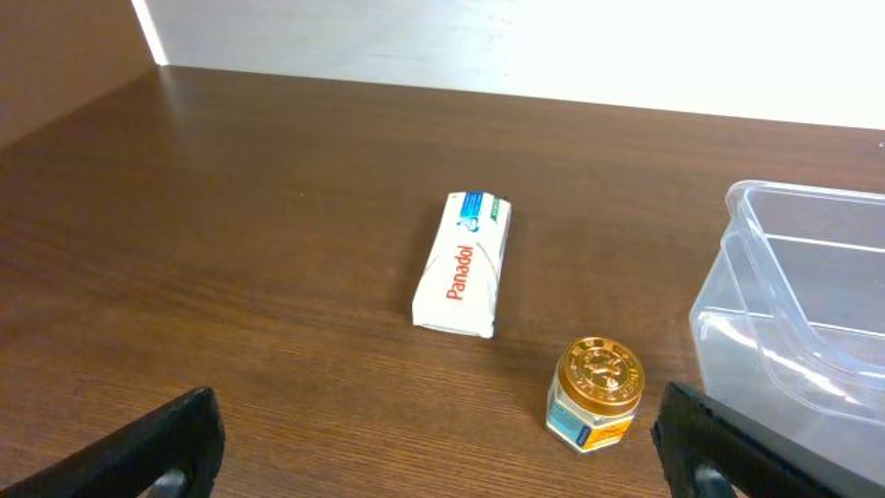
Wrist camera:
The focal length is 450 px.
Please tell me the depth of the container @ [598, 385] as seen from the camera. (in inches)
The camera sees the container @ [598, 385] at a depth of 8.2 in.
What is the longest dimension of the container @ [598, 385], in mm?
Measured end to end, the container @ [598, 385] is approximately 60 mm.
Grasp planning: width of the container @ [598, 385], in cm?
The container @ [598, 385] is approximately 3.9 cm in width.
